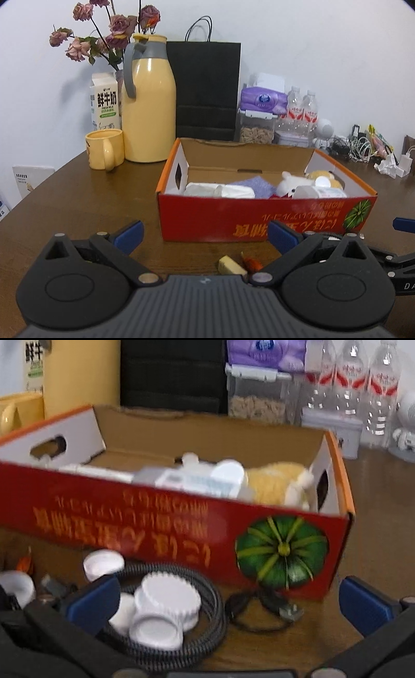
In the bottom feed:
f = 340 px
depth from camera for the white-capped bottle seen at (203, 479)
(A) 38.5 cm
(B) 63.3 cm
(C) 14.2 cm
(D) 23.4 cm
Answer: D
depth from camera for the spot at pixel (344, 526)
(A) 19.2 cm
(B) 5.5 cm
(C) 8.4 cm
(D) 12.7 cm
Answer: A
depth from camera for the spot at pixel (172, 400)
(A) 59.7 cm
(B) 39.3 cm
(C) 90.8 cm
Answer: A
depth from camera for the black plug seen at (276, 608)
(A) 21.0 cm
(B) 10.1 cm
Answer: A
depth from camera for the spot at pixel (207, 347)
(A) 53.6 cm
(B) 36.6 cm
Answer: A
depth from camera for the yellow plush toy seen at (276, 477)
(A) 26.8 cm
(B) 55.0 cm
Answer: A
